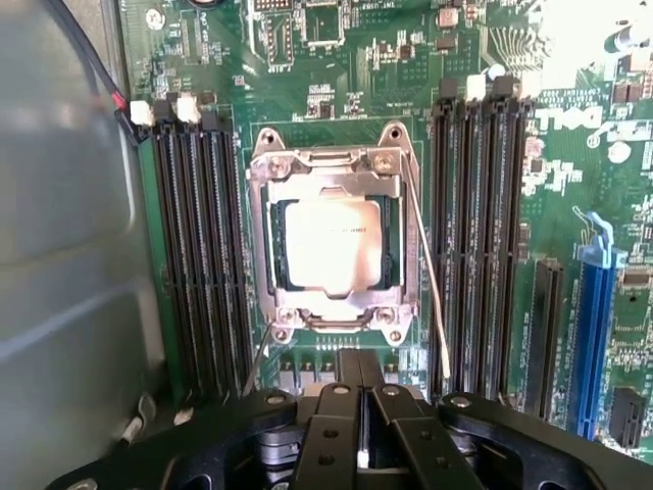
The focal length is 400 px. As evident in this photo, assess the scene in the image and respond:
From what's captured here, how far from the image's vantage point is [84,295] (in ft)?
0.519

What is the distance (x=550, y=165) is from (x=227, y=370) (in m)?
0.181

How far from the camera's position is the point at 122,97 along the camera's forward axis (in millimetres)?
172

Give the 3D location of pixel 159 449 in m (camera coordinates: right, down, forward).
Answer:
(-0.034, 0.041, 0.082)

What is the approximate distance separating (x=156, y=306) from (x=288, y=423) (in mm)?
135

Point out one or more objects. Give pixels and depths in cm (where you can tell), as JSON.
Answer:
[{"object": "metal-framed socket", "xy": [333, 165], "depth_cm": 17.6}, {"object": "cpu", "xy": [331, 243], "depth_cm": 18.2}, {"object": "thin wire lever", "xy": [438, 307]}]

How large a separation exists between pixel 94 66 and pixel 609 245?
224mm

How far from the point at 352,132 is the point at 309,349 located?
108mm

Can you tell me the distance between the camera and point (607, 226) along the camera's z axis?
6.28 inches

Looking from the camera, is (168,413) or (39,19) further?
(168,413)

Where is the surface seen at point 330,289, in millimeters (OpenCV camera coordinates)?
(2, 19, 188)

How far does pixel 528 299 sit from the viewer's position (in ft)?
0.615

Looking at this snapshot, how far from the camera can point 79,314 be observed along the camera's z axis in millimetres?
156

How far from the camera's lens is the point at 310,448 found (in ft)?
0.260

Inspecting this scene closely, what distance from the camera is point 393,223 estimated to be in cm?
18.0

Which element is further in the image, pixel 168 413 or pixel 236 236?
pixel 168 413

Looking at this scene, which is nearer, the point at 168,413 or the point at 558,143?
the point at 558,143

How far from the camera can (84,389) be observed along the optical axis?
0.527 feet
